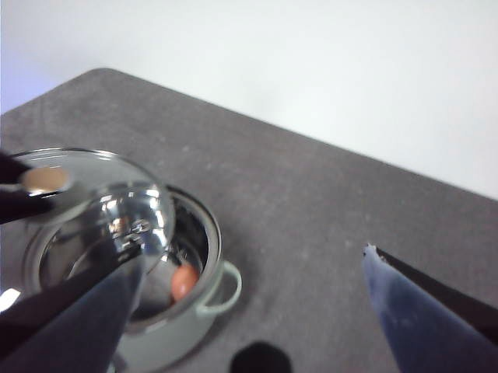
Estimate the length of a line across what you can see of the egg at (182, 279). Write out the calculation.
Actual size: about 4.6 cm
Edge pixels: (171, 295), (193, 266)
Size in the image = sqrt((193 - 171)^2 + (295 - 266)^2) = 36 px
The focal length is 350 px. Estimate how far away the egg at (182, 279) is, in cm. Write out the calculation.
Distance from the camera = focal length * actual size / size in the image = 350 * 4.6 / 36 = 44.7 cm
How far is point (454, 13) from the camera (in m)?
0.589
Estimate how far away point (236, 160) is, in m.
0.787
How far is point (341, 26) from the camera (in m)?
0.682
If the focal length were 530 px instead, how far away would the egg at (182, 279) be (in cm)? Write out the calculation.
Distance from the camera = focal length * actual size / size in the image = 530 * 4.6 / 36 = 67.7 cm
